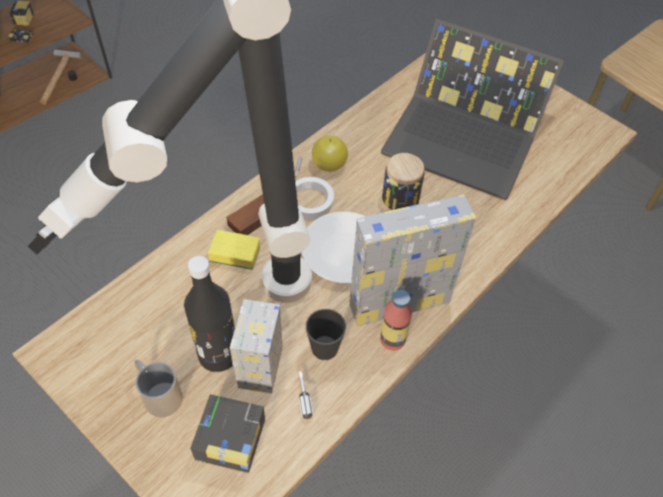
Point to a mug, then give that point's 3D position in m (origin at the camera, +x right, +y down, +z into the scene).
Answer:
[156, 386], at (-0.315, 0.248, 1.311)

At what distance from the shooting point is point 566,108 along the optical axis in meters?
1.758

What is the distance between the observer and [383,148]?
5.411 ft

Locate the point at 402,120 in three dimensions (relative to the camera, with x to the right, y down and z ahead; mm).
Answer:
(167, -303, 1702)

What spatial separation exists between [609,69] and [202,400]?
1946mm

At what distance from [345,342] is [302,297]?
12.8cm

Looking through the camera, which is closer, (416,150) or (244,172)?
(416,150)

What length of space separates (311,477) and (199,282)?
1.192 meters

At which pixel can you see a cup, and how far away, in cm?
(325, 331), 136.6 cm

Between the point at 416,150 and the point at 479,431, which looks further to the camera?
the point at 479,431

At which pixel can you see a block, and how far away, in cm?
(246, 217), 150.4 cm

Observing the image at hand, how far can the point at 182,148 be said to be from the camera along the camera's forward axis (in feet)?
9.399

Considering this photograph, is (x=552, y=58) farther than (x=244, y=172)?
No

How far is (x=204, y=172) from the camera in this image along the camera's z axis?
2798 mm

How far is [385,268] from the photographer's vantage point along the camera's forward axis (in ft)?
4.096

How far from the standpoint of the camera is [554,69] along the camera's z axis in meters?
1.608

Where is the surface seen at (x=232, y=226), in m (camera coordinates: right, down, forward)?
(-0.206, -0.046, 1.505)

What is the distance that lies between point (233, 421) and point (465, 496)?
113.8cm

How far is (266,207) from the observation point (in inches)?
47.98

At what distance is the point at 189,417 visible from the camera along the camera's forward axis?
50.50 inches
